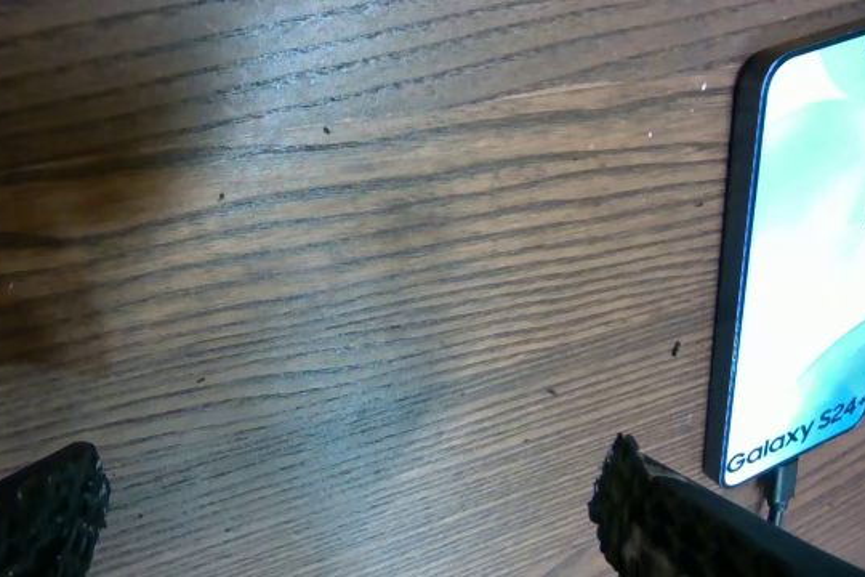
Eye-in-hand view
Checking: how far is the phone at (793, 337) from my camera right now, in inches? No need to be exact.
around 7 inches
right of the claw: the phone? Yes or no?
yes
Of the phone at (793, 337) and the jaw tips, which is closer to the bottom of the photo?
the jaw tips
